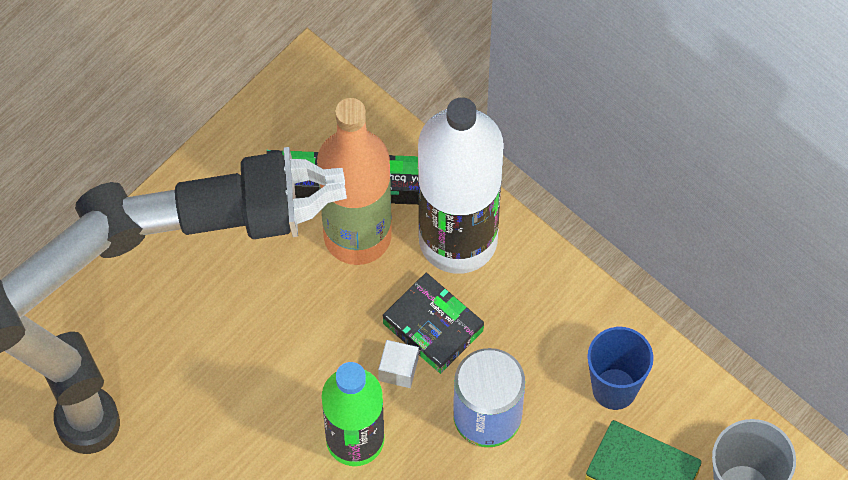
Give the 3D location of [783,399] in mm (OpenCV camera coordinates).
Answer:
(509, 226, 3744)

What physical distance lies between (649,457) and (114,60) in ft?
4.78

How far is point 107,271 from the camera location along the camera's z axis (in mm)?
2921

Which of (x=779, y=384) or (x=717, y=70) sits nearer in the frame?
(x=717, y=70)

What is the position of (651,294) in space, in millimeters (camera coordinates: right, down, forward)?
(328, 79, 3810)

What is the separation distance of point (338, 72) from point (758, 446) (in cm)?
65.4

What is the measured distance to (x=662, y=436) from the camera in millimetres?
2842

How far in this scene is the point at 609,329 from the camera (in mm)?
2791

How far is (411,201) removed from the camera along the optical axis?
2.95 metres

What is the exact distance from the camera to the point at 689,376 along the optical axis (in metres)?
2.87

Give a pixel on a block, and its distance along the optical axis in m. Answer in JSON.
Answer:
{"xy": [398, 364], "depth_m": 2.838}

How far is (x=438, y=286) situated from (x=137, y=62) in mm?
1213

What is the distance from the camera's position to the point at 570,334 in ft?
9.48

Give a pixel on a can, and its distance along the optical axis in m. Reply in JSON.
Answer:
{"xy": [488, 397], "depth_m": 2.743}

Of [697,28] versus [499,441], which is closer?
[499,441]

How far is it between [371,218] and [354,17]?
3.989 feet

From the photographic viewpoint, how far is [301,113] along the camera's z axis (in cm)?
300.1

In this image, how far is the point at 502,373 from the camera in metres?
2.75

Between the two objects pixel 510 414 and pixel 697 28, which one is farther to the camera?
pixel 697 28
